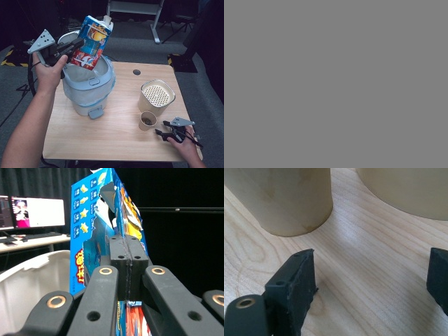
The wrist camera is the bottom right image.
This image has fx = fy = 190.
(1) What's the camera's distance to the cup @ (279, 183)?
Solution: That's 3in.
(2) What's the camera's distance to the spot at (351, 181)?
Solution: That's 6in.
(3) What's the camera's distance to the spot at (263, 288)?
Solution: That's 4in.
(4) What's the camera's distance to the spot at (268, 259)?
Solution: That's 5in.
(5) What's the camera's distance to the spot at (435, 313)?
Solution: That's 4in.
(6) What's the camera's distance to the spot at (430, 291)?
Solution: That's 4in.
